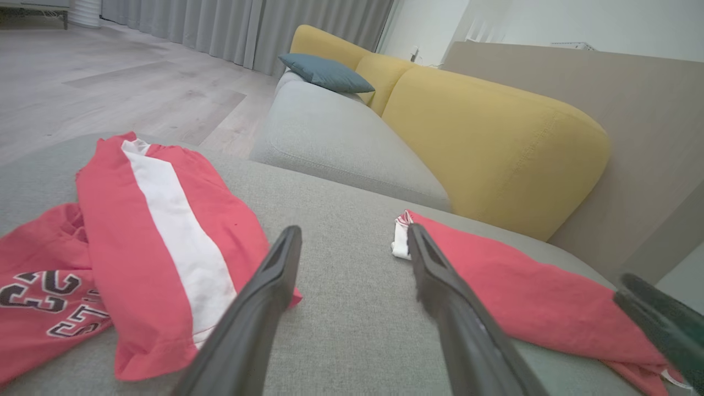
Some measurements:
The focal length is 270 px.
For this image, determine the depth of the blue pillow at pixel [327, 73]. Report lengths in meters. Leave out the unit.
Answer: 1.604
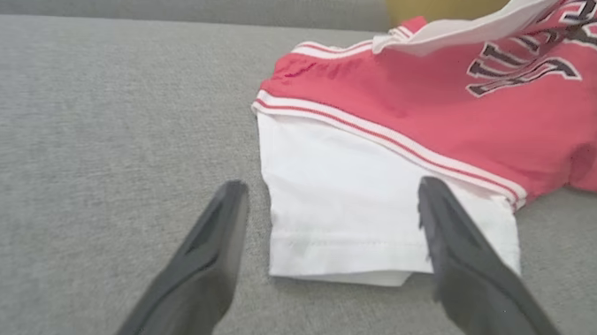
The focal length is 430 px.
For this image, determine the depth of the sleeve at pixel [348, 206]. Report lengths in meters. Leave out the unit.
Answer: 0.197
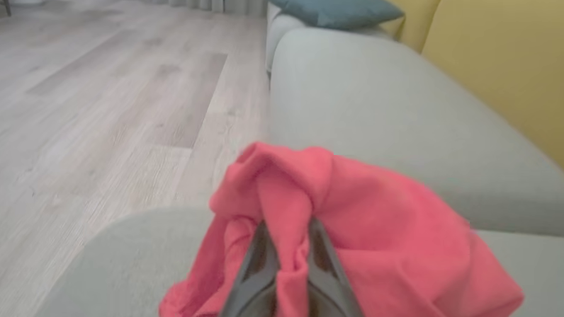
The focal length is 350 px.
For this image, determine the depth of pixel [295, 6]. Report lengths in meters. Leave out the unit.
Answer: 1.597
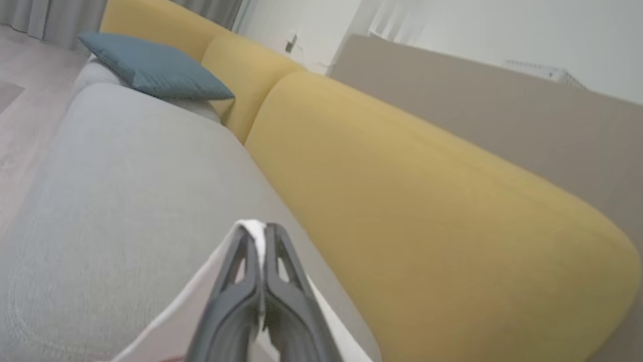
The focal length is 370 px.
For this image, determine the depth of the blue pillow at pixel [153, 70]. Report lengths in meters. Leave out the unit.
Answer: 1.296
